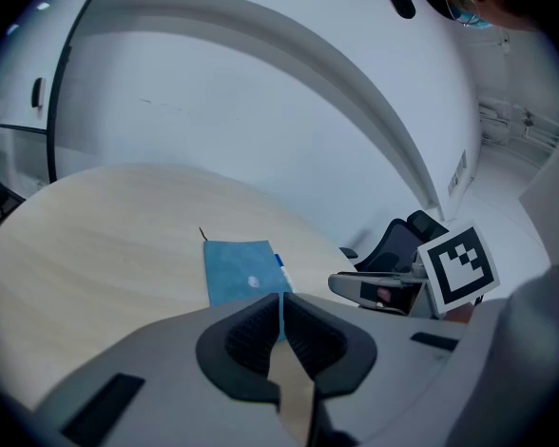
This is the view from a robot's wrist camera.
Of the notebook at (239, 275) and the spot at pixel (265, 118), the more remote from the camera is the spot at pixel (265, 118).
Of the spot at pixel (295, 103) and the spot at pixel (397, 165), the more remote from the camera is the spot at pixel (397, 165).
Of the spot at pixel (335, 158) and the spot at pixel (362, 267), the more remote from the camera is the spot at pixel (362, 267).
